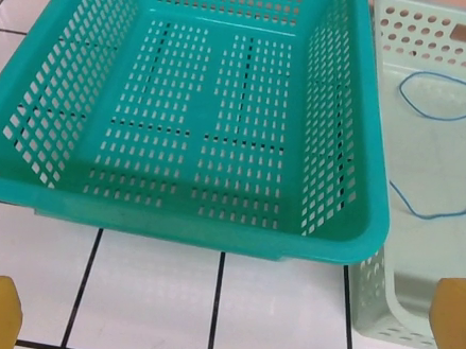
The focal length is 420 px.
Question: If the robot picked up the white basket seen at [447, 166], which horizontal direction would it need to carry it to reach the teal basket seen at [185, 99]?
Answer: Left.

Question: The teal basket seen at [185, 99] stays where it is. Does the white basket seen at [447, 166] need to move up or down in the image to get there?
Answer: Up.

